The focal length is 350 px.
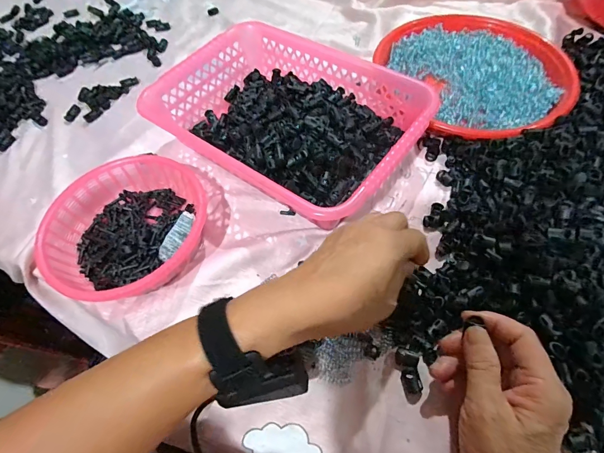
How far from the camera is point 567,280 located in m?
0.296

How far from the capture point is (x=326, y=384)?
1.003ft

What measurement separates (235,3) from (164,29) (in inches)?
5.82

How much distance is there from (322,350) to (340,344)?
0.057 ft

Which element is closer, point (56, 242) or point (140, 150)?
point (56, 242)

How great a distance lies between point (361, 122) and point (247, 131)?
139 mm

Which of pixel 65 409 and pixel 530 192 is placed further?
pixel 530 192

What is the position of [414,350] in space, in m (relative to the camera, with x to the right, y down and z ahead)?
(0.101, 0.111, 0.312)

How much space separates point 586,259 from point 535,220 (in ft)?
0.167

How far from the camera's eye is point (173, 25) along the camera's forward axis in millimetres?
640

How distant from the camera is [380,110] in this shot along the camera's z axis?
0.437m

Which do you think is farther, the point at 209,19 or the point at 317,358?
the point at 209,19

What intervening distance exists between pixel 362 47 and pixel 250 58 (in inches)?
7.33

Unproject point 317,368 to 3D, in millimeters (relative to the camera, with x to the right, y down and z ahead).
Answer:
(14, 128, 313)

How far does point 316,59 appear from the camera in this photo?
17.95 inches

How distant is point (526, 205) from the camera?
0.340m

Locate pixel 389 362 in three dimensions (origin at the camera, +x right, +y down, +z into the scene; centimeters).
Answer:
(7.8, 12.2, 31.1)

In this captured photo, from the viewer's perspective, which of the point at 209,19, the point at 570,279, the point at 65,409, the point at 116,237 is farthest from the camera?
the point at 209,19

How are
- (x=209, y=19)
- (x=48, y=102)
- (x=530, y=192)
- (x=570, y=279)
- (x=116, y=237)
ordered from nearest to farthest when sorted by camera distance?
1. (x=570, y=279)
2. (x=530, y=192)
3. (x=116, y=237)
4. (x=48, y=102)
5. (x=209, y=19)

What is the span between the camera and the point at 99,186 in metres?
0.413

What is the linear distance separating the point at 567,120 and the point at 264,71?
0.397 metres

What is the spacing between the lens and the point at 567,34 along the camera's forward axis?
20.77 inches

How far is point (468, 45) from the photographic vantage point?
20.17 inches
